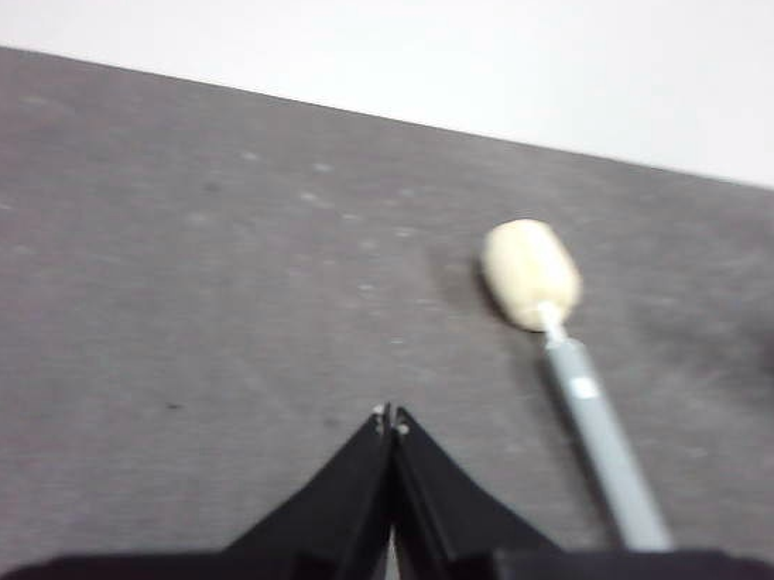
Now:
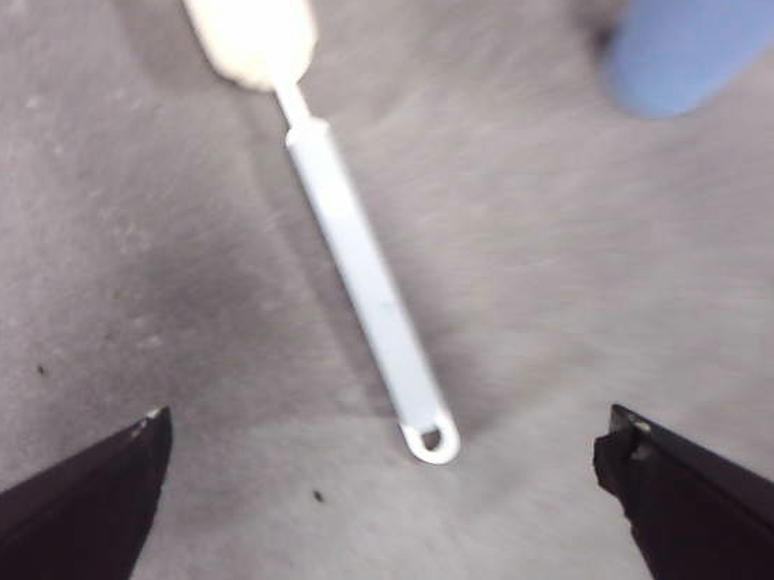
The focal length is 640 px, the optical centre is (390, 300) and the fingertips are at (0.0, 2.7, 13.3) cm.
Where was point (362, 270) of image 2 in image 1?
[604, 440]
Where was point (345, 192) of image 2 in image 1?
[592, 389]
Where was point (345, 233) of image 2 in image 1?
[591, 413]
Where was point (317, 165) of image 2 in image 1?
[571, 366]
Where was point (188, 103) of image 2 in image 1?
[468, 319]
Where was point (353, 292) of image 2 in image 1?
[596, 453]
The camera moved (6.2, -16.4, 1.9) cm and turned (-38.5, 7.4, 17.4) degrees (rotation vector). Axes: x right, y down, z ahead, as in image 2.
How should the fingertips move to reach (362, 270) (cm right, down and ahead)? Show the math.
Match in image 1: (604, 440)
Lens distortion: small
With the camera's turn undone = (604, 440) rotated by (38.5, -7.4, -17.4) degrees = (497, -73)
Parallax in y = -73 - 270 = -343 px
Pixels from centre = -73 - 300 = -373 px
Depth = (focal length · move down - pixels from centre · move ahead) / parallax = (640 · (-16.4) - (-373) · 1.9) / (-343) = (-10496 - (-708.7)) / (-343) = -9787.3 / (-343) = 28.5 cm
Right of the camera = (x - centre x) · depth / focal length = (362 - 390) · 28.5 / 640 = -1.2 cm
Down from the camera = (y - centre y) · depth / focal length = (270 - 300) · 28.5 / 640 = -1.3 cm
From the fingertips = (right, down, depth) - fingertips = (-1.2, -1.3, 28.5) - (0.0, 2.7, 13.3) = (-1.2, -4.0, 15.2) cm
Between the fingers? no
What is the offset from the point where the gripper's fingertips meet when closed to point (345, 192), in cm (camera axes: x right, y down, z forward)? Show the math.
Match in image 1: (592, 389)
Lens distortion: small
With the camera's turn undone = (592, 389) rotated by (38.5, -7.4, -17.4) degrees = (476, -133)
Parallax in y = -133 - 192 = -325 px
Pixels from centre = -133 - 300 = -433 px
Depth = (focal length · move down - pixels from centre · move ahead) / parallax = (640 · (-16.4) - (-433) · 1.9) / (-325) = (-10496 - (-822.7)) / (-325) = -9673.3 / (-325) = 29.8 cm
Right of the camera = (x - centre x) · depth / focal length = (345 - 390) · 29.8 / 640 = -2.1 cm
Down from the camera = (y - centre y) · depth / focal length = (192 - 300) · 29.8 / 640 = -5.0 cm
From the fingertips = (right, down, depth) - fingertips = (-2.1, -5.0, 29.8) - (0.0, 2.7, 13.3) = (-2.1, -7.7, 16.5) cm
Between the fingers? no
